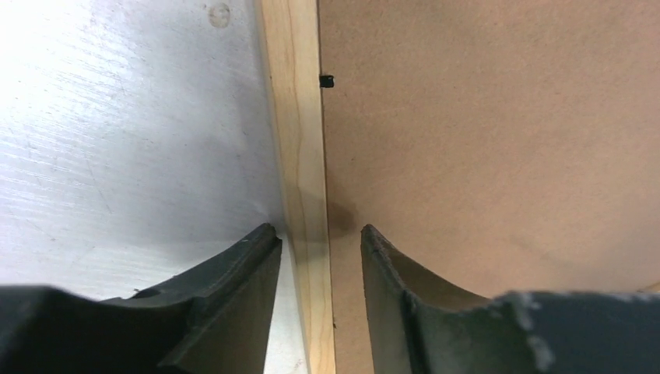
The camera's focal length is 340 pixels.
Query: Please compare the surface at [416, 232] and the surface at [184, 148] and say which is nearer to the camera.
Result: The surface at [184, 148]
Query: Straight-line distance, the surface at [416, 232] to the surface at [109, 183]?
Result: 5.5 inches
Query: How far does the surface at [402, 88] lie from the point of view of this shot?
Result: 5.1 inches
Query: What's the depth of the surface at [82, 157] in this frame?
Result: 4.3 inches
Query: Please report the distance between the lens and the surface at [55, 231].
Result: 4.7 inches
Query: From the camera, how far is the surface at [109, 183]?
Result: 4.6 inches
